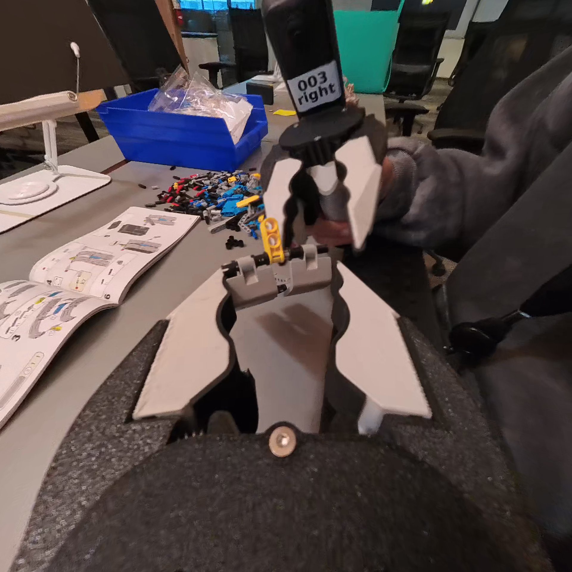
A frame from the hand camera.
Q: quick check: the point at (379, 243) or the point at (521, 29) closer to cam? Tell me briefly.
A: Should be the point at (379, 243).
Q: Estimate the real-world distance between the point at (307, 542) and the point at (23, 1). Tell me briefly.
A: About 63.2 centimeters apart.
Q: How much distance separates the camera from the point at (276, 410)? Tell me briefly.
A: 19.7 centimeters.
